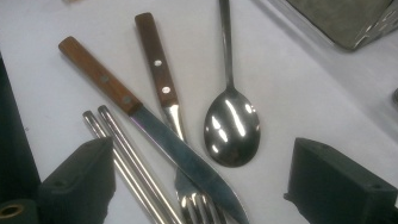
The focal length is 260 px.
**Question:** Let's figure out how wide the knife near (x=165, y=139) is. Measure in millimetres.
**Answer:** 13 millimetres

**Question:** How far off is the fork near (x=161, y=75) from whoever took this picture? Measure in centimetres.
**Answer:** 19.4 centimetres

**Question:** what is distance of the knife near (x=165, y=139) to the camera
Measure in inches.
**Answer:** 6.9 inches

